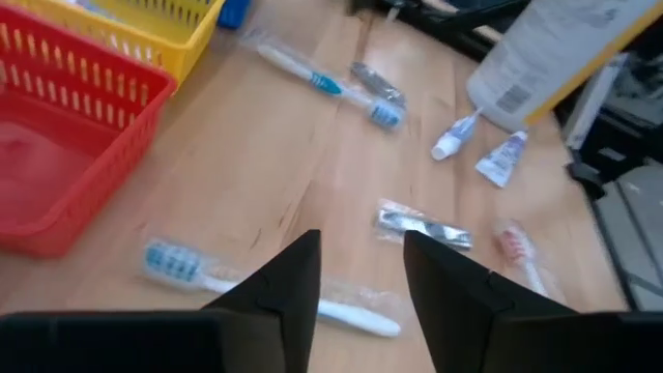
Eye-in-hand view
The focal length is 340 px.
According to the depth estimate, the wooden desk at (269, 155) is 26.1cm from the camera.
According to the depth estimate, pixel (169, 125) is 24.2cm from the camera.
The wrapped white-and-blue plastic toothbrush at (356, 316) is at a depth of 20.8cm.
